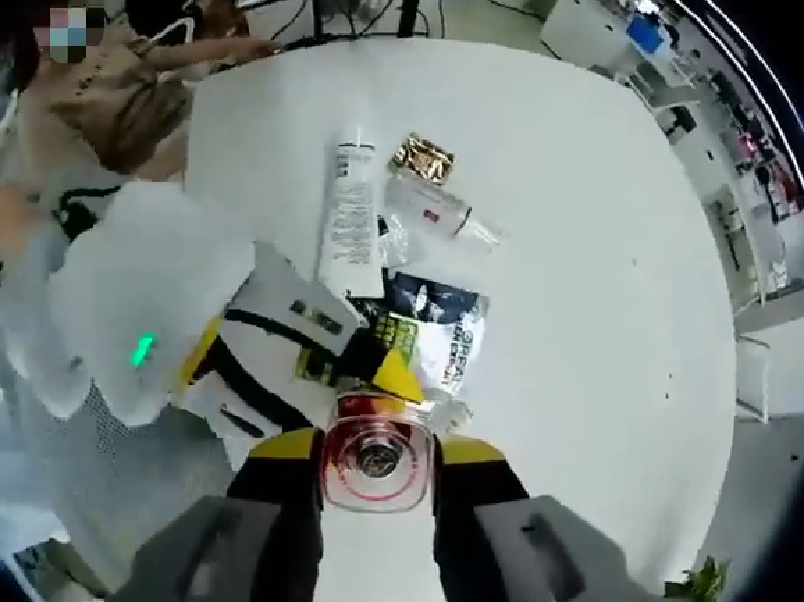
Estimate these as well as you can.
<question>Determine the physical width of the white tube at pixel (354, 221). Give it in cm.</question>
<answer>5.2 cm</answer>
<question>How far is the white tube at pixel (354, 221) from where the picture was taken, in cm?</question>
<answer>25.7 cm</answer>
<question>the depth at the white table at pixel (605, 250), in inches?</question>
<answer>12.1 in</answer>
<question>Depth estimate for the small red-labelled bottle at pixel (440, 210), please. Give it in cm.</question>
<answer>26.5 cm</answer>
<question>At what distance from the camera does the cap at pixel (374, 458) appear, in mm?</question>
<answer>94 mm</answer>
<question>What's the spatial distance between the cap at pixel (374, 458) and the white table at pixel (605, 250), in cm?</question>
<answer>39.8 cm</answer>
